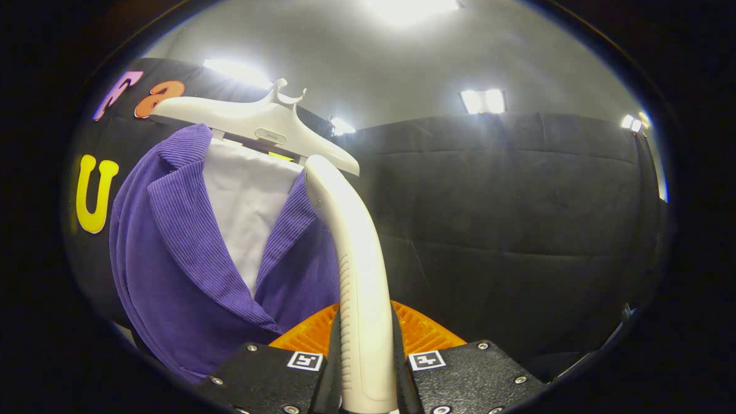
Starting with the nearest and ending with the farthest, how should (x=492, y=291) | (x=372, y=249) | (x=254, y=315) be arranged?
(x=372, y=249) < (x=254, y=315) < (x=492, y=291)

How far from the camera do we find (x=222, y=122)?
0.193m

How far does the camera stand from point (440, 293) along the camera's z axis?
57.1 centimetres

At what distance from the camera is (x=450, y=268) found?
0.576 metres

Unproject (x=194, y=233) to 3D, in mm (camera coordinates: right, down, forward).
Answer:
(-168, 27, 143)

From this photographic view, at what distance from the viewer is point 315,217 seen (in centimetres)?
24.6

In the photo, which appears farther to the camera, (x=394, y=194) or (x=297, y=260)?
(x=394, y=194)

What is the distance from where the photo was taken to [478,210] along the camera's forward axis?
56.9 centimetres

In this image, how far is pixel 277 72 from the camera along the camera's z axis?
1.602 metres

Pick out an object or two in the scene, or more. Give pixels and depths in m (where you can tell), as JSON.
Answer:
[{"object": "hanger", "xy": [254, 117]}, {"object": "white shirt", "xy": [246, 201], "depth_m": 0.210}, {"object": "purple corduroy jacket", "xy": [174, 257]}, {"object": "garment steamer", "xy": [354, 244], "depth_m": 0.122}]

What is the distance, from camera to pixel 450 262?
0.581m

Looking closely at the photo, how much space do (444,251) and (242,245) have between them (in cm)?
57.1

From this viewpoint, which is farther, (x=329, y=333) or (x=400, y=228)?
(x=400, y=228)

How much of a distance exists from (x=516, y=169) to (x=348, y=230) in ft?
2.070

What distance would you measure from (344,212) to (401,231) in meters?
0.606

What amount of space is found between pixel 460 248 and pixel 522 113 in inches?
24.23

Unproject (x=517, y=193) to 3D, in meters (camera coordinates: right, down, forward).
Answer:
(0.453, -0.053, 0.495)

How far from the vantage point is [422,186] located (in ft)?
2.354
